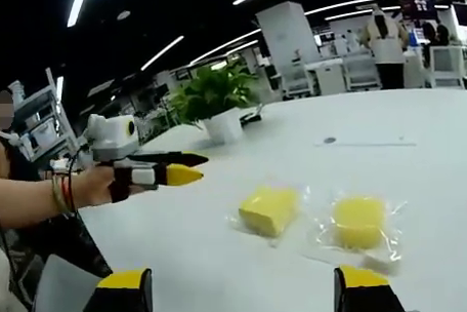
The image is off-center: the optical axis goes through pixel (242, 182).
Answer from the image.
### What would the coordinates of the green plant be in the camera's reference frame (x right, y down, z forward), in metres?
(-0.096, -0.316, 0.762)

